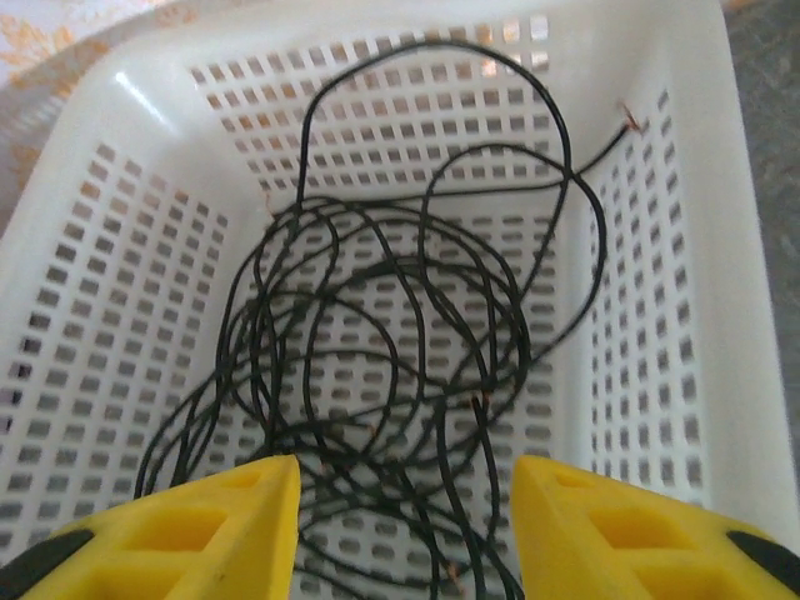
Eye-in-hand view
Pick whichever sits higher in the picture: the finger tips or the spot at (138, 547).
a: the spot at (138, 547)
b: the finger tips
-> b
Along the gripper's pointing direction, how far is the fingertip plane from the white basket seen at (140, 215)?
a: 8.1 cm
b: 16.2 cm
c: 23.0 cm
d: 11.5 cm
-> b
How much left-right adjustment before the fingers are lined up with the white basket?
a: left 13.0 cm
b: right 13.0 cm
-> a
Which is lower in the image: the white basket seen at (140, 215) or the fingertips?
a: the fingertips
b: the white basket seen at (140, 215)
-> a
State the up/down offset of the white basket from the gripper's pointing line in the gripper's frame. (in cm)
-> Up 0.4 cm.
